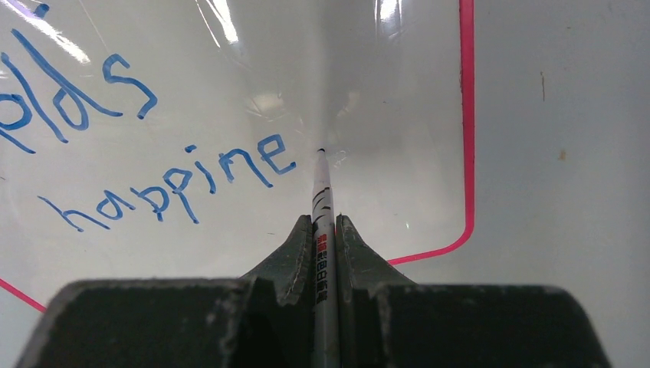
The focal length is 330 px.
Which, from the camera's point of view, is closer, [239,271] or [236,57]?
[236,57]

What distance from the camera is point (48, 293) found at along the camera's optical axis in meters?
0.261

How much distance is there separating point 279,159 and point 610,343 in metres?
0.275

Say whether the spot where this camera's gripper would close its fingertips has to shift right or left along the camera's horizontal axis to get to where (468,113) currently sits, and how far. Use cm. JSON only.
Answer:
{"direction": "right", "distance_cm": 7.5}

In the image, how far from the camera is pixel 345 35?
149 mm

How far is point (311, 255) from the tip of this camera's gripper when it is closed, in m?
0.053

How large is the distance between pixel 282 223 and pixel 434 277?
134mm

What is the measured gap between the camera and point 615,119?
24.3cm

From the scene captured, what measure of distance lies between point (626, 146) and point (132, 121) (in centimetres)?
34.1

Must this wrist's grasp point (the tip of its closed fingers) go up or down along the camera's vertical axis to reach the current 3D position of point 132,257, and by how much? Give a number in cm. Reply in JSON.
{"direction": "down", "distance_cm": 3.5}

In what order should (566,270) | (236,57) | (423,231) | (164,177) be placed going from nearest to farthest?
(236,57)
(164,177)
(423,231)
(566,270)

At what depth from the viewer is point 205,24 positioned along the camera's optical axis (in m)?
0.144

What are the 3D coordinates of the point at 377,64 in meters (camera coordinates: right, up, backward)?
(0.024, 0.058, -0.157)

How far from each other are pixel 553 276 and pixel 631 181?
0.306 ft

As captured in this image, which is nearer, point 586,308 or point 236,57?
point 236,57

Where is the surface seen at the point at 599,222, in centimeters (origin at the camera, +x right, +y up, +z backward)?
(20.9, -2.8, -25.1)

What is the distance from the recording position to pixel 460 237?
0.235 metres

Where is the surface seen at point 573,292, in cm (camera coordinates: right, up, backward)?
(18.8, -8.1, -24.9)

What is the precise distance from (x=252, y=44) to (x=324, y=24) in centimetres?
3.4

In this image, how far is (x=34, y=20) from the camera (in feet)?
0.463

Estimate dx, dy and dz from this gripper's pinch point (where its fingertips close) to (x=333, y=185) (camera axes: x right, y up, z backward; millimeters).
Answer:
(4, 17, -53)

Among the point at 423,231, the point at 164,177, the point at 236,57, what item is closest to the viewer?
the point at 236,57

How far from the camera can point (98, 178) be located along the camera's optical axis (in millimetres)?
193

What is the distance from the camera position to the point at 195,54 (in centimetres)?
15.2

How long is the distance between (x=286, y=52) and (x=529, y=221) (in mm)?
226

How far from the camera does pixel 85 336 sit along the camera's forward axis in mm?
31

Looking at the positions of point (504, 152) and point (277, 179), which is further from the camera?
point (504, 152)
